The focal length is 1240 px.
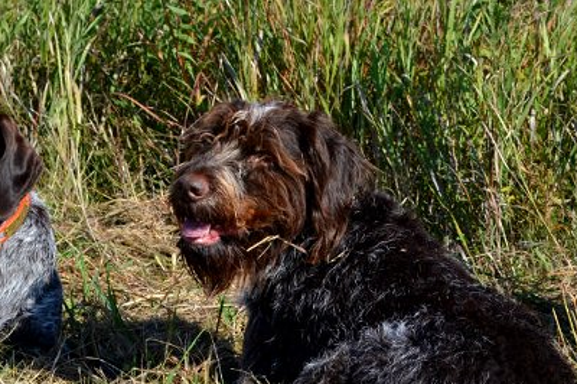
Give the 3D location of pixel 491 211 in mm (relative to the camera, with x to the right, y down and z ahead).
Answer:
(793, 76, 4864)

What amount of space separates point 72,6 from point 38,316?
1.93m

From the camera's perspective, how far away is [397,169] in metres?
5.19

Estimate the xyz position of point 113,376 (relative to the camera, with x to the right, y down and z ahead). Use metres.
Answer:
(-0.61, 0.64, 4.44)

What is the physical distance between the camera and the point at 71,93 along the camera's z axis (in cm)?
574

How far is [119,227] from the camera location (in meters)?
5.52

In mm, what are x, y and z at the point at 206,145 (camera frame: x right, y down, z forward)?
(-252, -145, 3847)

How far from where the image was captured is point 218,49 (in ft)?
18.4

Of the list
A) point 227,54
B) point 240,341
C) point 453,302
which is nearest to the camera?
point 453,302

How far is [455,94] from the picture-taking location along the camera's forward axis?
493 centimetres

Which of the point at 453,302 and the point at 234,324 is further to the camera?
the point at 234,324

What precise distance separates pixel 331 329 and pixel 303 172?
18.6 inches

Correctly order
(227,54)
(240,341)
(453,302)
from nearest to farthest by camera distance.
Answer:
(453,302) → (240,341) → (227,54)

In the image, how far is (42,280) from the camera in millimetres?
4535

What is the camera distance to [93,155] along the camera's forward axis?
19.2 feet

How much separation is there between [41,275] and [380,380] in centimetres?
161

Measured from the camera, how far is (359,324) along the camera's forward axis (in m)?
3.62

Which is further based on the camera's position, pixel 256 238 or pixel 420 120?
pixel 420 120

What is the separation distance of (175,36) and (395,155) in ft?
3.96

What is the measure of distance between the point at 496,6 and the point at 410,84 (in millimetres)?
473

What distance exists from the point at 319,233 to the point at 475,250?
1416mm

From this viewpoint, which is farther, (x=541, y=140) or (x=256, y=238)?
(x=541, y=140)

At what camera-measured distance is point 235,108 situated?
3811 mm
